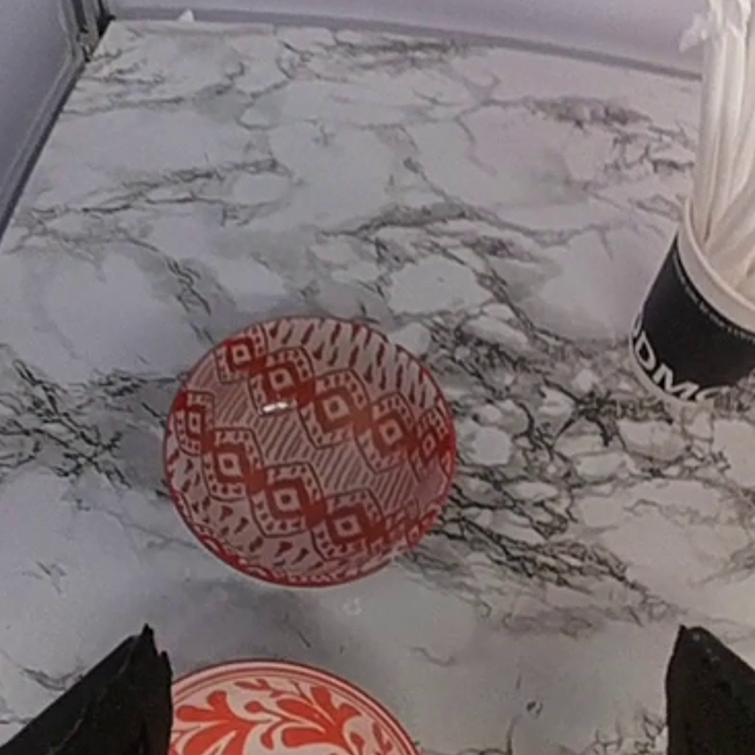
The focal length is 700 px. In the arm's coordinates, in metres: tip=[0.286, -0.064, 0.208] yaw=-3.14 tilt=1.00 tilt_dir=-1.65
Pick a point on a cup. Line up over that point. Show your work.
Cup: pixel (702, 337)
Spot straight below the gripper: (365, 695)
Error right in the image ≈ 0.152 m
Error up in the image ≈ 0.149 m
Image right, in the arm's axes = (cos(yaw), sin(yaw)) = (cos(-3.14), sin(-3.14)) = (-1.000, -0.002)
Image up, in the arm's axes = (-sin(yaw), cos(yaw)) = (0.002, -1.000)
Move = error right × image right + error up × image up = 0.152 × (-1.000, -0.002) + 0.149 × (0.002, -1.000) = (-0.152, -0.149) m
New position = tip + move = (0.286, -0.064) + (-0.152, -0.149) = (0.134, -0.213) m
Length of the move = √((-0.152)² + (-0.149)²) = 0.213 m
Lined up to begin with (within 0.02 m)? 0.213 ≥ 0.02, so no
